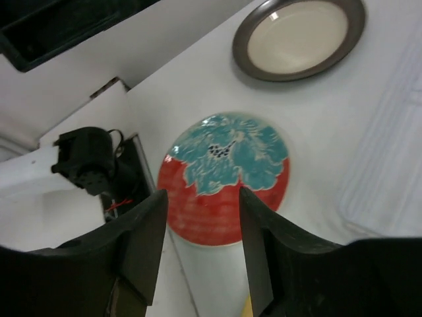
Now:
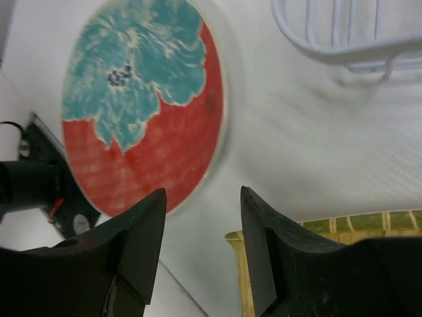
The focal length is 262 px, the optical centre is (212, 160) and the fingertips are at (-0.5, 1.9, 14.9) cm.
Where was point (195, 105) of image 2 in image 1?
[261, 194]
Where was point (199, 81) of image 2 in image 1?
[270, 183]
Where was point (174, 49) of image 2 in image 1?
[262, 157]
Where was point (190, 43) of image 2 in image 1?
[274, 162]
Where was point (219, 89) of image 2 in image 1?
[281, 195]
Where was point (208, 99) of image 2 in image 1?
[271, 195]
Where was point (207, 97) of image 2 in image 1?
[271, 194]
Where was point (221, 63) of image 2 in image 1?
[288, 182]
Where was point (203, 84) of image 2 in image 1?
[271, 186]
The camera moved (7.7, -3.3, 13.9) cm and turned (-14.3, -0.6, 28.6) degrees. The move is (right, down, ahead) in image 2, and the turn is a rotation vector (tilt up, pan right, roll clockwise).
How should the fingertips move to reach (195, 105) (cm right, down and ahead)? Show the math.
In image 1: (261, 194)
Lens distortion: small
With the camera's turn undone = (261, 194) rotated by (14.3, 0.6, -28.6) degrees = (259, 102)
Shift in x = 259 - 195 = 64 px
Pixels from centre = 259 - 212 = 47 px
Depth = (focal length * move right - pixels from centre * move ahead) / shift = (262 * 7.7 - 47 * 13.9) / 64 = (2017.4 - 653.3) / 64 = 1364.1 / 64 = 21.3 cm
Right of the camera = (x - centre x) * depth / focal length = (195 - 212) * 21.3 / 262 = -1.4 cm
Down from the camera = (y - centre y) * depth / focal length = (105 - 160) * 21.3 / 262 = -4.5 cm
From the fingertips = (right, down, depth) - fingertips = (-1.4, -4.5, 21.3) - (-0.5, 1.9, 14.9) = (-0.9, -6.4, 6.4) cm
If I closed now, would that point be between the fingertips? no
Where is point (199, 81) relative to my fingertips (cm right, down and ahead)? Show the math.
In image 1: (270, 183)
Lens distortion: small
With the camera's turn undone = (270, 183) rotated by (14.3, 0.6, -28.6) degrees = (262, 88)
Shift in x = 262 - 199 = 63 px
Pixels from centre = 262 - 212 = 50 px
Depth = (focal length * move right - pixels from centre * move ahead) / shift = (262 * 7.7 - 50 * 13.9) / 63 = (2017.4 - 695) / 63 = 1322.4 / 63 = 21.0 cm
Right of the camera = (x - centre x) * depth / focal length = (199 - 212) * 21.0 / 262 = -1.0 cm
Down from the camera = (y - centre y) * depth / focal length = (81 - 160) * 21.0 / 262 = -6.3 cm
From the fingertips = (right, down, depth) - fingertips = (-1.0, -6.3, 21.0) - (-0.5, 1.9, 14.9) = (-0.5, -8.2, 6.1) cm
If I closed now, would that point be between the fingertips? no
